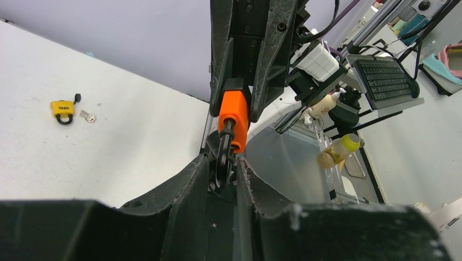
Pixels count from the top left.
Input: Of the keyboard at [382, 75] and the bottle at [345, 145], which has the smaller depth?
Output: the keyboard
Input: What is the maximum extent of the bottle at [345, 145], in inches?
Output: approx. 7.4 inches
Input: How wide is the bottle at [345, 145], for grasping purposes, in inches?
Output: approx. 2.7 inches
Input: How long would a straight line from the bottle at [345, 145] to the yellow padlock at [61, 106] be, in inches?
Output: approx. 34.7 inches
